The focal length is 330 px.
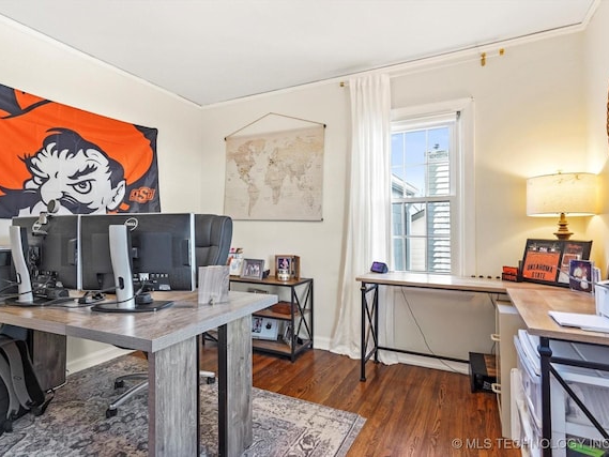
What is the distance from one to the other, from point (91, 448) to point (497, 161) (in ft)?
10.6

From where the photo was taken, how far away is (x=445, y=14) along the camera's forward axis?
2.23m

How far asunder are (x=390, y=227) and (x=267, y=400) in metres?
1.70

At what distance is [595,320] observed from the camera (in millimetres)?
1243

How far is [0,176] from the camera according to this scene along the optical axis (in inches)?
88.2

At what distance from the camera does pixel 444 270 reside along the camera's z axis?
2822 millimetres

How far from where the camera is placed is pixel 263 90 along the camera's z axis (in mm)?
3466

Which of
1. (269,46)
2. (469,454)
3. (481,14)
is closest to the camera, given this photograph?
(469,454)

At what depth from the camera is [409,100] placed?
9.49ft

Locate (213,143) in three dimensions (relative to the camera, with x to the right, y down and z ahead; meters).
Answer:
(-1.06, -0.98, 3.85)

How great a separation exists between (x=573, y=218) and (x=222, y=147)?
10.9 ft

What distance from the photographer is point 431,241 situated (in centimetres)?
289

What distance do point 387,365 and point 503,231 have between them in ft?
4.67

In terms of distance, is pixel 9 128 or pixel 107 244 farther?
pixel 9 128

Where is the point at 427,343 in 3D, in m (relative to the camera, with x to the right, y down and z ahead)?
(1.04, 0.96, 2.79)

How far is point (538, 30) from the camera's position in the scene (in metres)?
2.42

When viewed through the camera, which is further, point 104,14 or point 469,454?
point 104,14

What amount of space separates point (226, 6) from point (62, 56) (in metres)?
1.46

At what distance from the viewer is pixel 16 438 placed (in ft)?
5.96

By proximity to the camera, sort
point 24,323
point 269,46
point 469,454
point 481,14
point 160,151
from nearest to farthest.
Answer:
point 24,323, point 469,454, point 481,14, point 269,46, point 160,151

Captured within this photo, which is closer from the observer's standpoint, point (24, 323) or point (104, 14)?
point (24, 323)

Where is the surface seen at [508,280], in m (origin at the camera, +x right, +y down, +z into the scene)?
(1.46, 0.37, 2.37)

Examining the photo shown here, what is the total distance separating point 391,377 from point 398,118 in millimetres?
2168
